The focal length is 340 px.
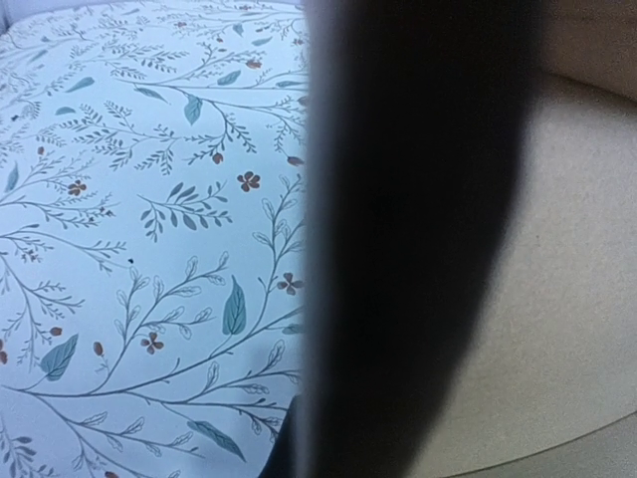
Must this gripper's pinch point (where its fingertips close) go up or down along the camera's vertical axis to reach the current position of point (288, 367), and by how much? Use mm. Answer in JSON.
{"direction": "down", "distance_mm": 20}

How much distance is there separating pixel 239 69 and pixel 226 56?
1.13 inches

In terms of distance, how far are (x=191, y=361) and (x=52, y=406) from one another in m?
0.090

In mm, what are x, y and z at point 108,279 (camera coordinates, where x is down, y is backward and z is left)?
(27, -177, 123)

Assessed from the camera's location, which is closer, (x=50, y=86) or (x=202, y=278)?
(x=202, y=278)

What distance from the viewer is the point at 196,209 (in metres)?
0.212

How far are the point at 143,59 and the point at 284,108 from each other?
16.3 cm

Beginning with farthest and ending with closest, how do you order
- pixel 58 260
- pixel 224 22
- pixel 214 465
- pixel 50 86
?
pixel 224 22 → pixel 50 86 → pixel 58 260 → pixel 214 465

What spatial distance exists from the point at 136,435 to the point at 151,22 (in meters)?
0.419

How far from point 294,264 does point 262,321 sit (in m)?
0.041

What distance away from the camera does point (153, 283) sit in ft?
0.599

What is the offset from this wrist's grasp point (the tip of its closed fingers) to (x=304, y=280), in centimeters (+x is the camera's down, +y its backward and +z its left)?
(-2.5, -11.0, 0.7)

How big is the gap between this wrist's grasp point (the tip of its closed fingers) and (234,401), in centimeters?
8.7

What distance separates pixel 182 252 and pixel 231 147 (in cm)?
9.1

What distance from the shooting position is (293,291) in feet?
0.650

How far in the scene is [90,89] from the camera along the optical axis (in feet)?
0.822

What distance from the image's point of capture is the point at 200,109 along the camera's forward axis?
0.849 ft

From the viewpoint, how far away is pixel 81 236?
0.606 feet

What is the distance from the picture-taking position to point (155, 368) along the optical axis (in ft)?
0.522

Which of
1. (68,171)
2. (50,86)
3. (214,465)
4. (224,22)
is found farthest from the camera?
(224,22)

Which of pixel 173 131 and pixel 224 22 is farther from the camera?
pixel 224 22

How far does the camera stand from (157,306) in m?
0.176

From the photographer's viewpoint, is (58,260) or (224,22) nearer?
(58,260)

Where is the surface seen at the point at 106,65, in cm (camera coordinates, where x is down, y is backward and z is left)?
(-17.2, -27.1, 21.3)

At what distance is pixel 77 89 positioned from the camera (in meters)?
0.248

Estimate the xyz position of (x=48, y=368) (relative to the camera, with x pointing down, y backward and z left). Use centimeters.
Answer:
(7.6, -14.1, 15.2)
